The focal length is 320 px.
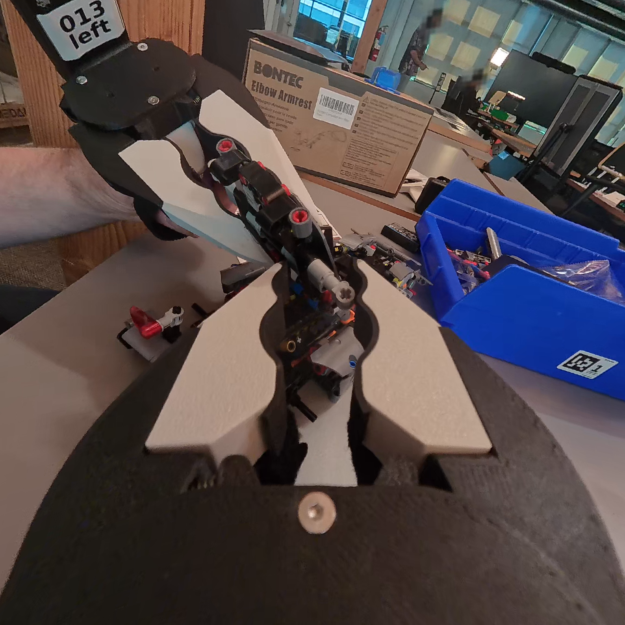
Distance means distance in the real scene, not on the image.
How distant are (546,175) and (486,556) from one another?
2.808 metres

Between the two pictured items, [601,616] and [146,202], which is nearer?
[601,616]

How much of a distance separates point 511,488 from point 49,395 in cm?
21.6

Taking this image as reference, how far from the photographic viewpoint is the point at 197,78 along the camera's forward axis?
0.178 m

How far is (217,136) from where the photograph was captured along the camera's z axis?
0.169m

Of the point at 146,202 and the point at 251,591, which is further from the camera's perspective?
the point at 146,202

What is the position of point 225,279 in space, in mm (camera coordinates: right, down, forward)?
(-59, -25, 219)

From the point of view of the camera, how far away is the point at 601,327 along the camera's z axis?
10.31 inches

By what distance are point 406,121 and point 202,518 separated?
1.809 ft

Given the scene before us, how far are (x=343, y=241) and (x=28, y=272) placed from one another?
51.33 inches

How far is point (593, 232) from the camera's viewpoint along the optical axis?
0.404m

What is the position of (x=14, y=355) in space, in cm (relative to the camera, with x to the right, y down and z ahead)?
(-17.1, 2.3, 18.9)

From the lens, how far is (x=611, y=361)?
0.289 m

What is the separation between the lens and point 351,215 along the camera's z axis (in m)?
0.461

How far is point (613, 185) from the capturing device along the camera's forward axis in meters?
2.150

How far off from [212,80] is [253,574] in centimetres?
22.3

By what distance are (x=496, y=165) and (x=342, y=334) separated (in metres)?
1.325

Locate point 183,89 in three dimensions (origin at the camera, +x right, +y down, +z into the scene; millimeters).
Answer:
(-72, -127, 172)

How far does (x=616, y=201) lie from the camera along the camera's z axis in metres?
2.088

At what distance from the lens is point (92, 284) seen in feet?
0.786
